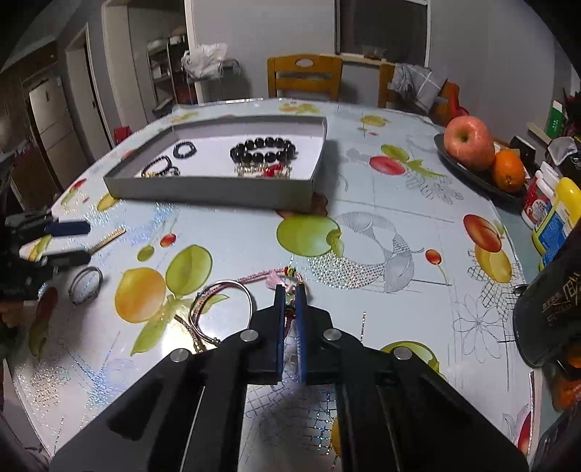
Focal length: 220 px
Operator: Please identify which of the spot at pixel x=286, y=273 and the grey cloth at x=414, y=86 is nearest the camera.
Robot: spot at pixel x=286, y=273
Operator: Quick one: the spot at pixel x=282, y=163 or the spot at pixel x=267, y=65, which is farther out from the camera?
Robot: spot at pixel x=267, y=65
Operator: Using depth, how far is the red apple at x=468, y=142 from the grey cloth at x=414, y=86 in cm?
Robot: 87.1
Operator: How far away does the red apple at x=468, y=142 sit from the point where this was shot in cm?
Robot: 21.6
Operator: Can you measure the spot at pixel x=228, y=288 to the spot at pixel x=282, y=163 in cm?
Robot: 17.6
Operator: Distance between the spot at pixel x=462, y=217 and the glossy fruit-print plastic cloth at x=363, y=225 please
(Unit: cm)
Robot: 13.3
Operator: Who's farther from the camera here, the spot at pixel x=228, y=288 or the glossy fruit-print plastic cloth at x=363, y=225?
Robot: glossy fruit-print plastic cloth at x=363, y=225
